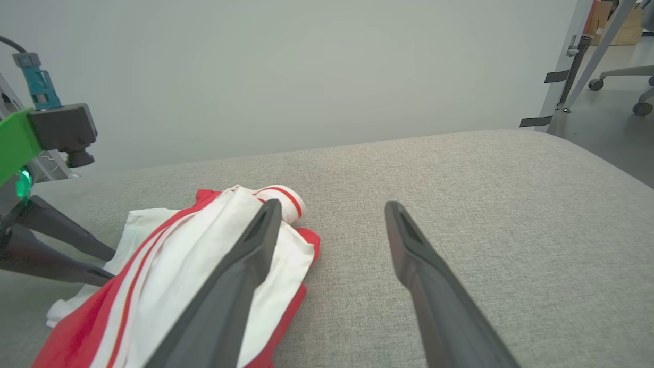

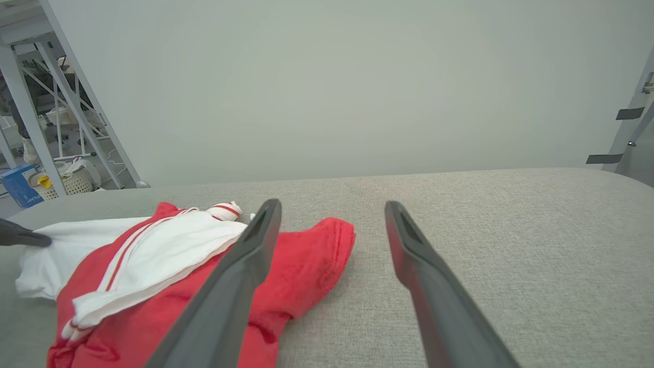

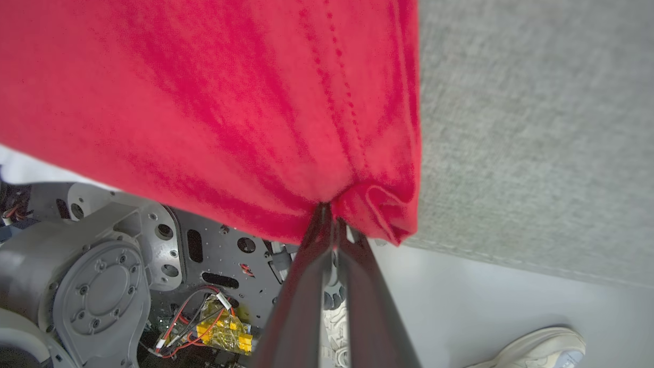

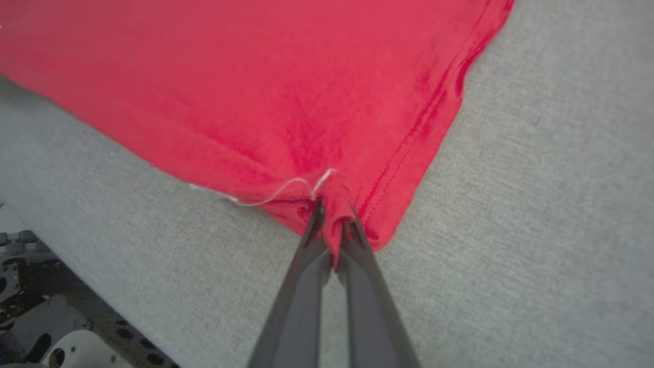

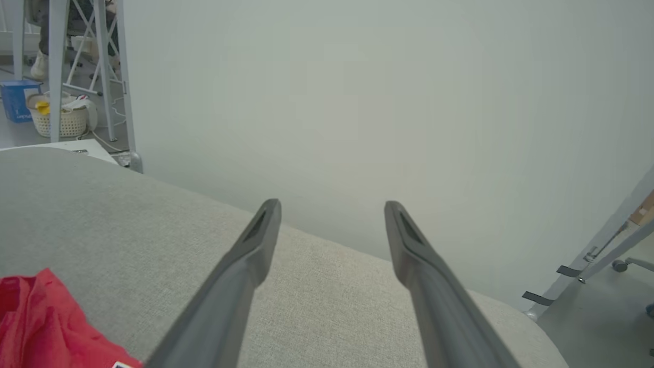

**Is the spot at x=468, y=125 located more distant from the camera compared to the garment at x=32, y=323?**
Yes.

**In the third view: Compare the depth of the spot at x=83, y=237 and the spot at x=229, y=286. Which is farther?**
The spot at x=229, y=286.

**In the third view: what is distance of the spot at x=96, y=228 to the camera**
24.2 centimeters.

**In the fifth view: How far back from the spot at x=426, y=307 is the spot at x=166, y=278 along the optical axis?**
21.9 centimeters.

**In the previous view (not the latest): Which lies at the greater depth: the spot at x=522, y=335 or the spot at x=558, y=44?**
The spot at x=558, y=44.

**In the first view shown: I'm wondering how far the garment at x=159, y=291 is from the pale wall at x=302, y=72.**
42.7 centimeters.

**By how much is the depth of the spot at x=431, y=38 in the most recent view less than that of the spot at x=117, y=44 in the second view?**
10.2 centimeters.

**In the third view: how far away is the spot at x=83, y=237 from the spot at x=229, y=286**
16.3 centimeters.

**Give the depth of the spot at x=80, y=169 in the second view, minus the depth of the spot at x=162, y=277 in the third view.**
81.3 centimeters.

